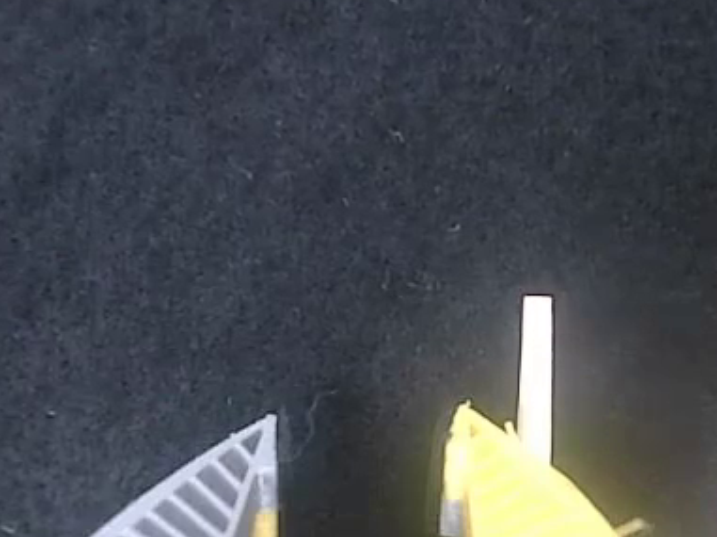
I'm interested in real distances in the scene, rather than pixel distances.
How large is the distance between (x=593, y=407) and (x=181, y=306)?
0.070m

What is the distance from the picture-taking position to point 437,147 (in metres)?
0.139

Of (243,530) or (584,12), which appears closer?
(243,530)

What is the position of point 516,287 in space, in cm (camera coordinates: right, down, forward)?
(2.6, 0.3, 14.0)

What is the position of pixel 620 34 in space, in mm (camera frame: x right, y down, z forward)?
(43, -38, 143)

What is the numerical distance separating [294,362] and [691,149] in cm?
7.5

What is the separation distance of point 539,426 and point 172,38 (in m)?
0.084

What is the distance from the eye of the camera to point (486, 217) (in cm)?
14.0

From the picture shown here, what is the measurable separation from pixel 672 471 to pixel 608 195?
48mm

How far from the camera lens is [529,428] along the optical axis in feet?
0.454

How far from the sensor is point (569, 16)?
0.142 metres

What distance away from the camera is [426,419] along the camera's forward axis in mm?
138

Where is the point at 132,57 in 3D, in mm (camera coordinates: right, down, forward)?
(-34, -32, 134)

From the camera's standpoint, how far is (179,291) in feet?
0.439

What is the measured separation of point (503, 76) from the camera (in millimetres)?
140

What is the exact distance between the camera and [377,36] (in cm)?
13.8

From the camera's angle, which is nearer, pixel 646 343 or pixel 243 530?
pixel 243 530

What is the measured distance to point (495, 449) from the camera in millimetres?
118

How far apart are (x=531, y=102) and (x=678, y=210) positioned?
3.1cm
